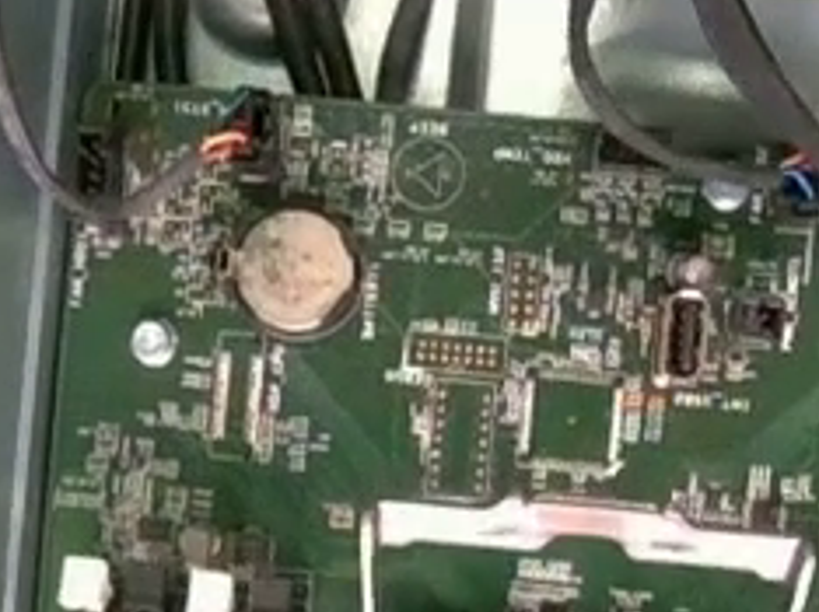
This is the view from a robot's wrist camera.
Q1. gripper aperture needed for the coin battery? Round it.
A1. about 2 centimetres

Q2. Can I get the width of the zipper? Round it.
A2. I can't find the zipper in this picture.

